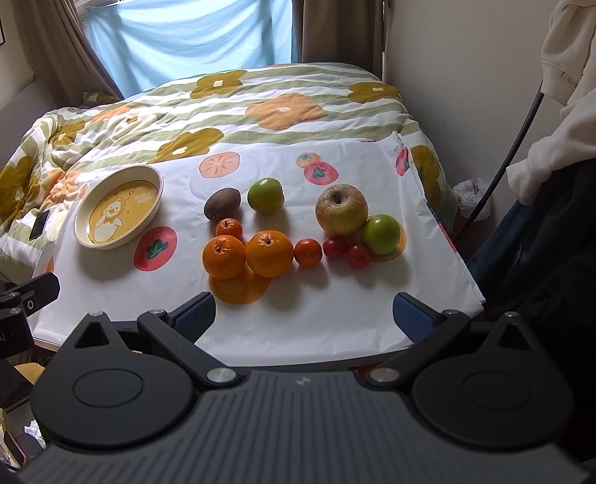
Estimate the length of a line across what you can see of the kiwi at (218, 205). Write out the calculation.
Actual size ≈ 5.8 cm
Opposite edges: (204, 210), (240, 199)
Size in pixels = √((240 - 204)² + (210 - 199)²) = 38 px
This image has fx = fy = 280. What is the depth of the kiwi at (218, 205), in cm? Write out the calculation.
Distance from the camera = focal length · actual size / size in pixels = 280 · 5.8 / 38 = 42.7 cm
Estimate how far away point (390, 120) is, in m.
0.869
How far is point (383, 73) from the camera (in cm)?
140.3
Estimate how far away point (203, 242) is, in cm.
39.6
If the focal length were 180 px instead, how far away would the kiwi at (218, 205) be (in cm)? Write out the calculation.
Distance from the camera = focal length · actual size / size in pixels = 180 · 5.8 / 38 = 27.5 cm
